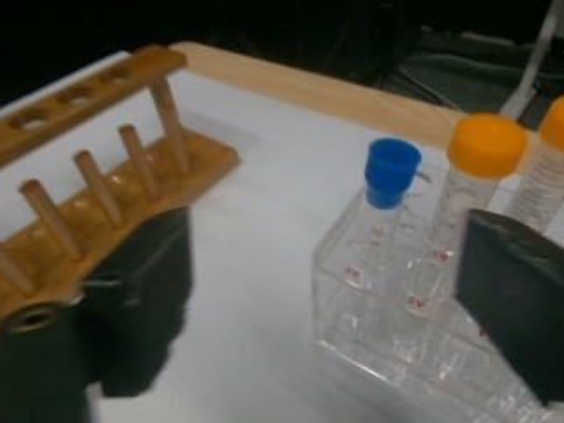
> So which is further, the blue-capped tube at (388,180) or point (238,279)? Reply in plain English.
From the camera's viewpoint, the farther of the blue-capped tube at (388,180) and point (238,279) is point (238,279).
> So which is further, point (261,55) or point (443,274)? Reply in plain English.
From the camera's viewpoint, the farther of point (261,55) and point (443,274) is point (261,55).
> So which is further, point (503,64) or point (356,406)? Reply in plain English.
From the camera's viewpoint, the farther of point (503,64) and point (356,406) is point (503,64).
